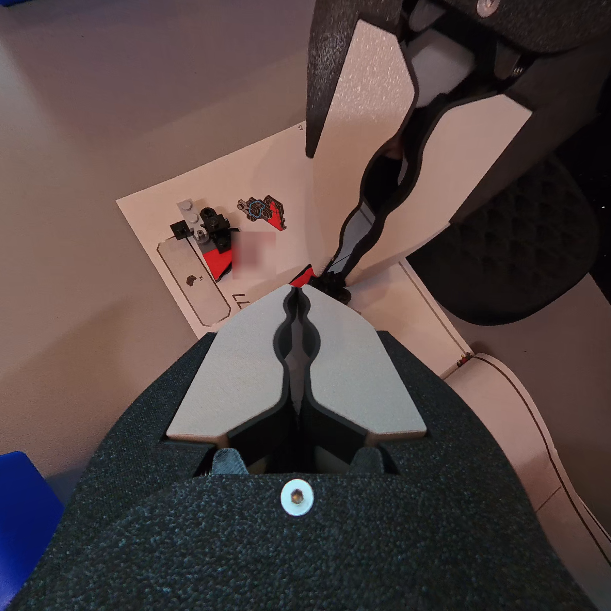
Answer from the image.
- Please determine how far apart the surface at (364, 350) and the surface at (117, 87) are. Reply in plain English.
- The estimated distance from the surface at (117, 87) to the surface at (364, 350) is 0.214 m.
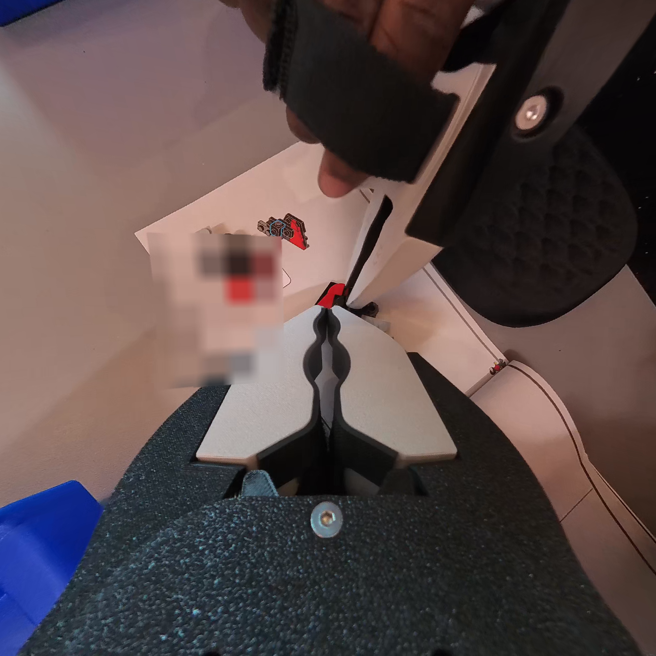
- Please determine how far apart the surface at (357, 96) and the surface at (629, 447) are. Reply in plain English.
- The estimated distance from the surface at (629, 447) to the surface at (357, 96) is 0.229 m.
